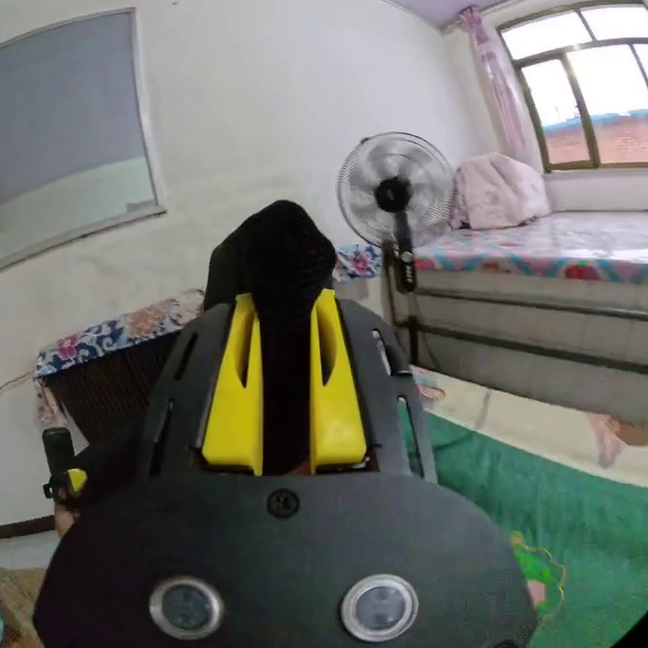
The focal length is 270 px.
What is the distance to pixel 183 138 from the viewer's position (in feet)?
3.04

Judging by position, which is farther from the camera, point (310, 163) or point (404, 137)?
point (310, 163)

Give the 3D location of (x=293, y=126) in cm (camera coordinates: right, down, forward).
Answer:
(-14.1, -103.5, 119.3)

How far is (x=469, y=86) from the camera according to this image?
204.3cm

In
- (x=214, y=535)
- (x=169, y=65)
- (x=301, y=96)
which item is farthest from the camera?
(x=301, y=96)

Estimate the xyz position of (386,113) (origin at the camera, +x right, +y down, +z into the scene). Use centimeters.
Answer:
(48.0, -143.4, 151.4)

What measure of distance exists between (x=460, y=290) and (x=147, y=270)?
155.7 centimetres

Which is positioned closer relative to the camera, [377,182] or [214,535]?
[214,535]

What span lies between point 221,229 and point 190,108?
619 mm

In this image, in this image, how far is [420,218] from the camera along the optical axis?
105.5 centimetres

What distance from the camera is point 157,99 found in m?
0.81

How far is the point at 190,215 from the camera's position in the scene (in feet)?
3.40

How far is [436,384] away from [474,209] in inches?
63.40

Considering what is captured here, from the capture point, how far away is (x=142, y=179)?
0.88 m

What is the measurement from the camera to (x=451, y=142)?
1966mm

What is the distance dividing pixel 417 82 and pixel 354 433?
269.2 centimetres

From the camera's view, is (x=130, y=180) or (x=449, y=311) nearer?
(x=130, y=180)

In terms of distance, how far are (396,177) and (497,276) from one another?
0.71m

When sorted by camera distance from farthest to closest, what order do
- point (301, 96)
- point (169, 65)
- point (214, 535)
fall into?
point (301, 96) > point (169, 65) > point (214, 535)

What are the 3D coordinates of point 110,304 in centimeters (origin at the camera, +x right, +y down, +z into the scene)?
(-89.7, -6.4, 92.1)

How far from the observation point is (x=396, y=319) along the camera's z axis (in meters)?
1.86

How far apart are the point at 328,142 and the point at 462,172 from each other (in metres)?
1.39

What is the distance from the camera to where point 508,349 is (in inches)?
50.72
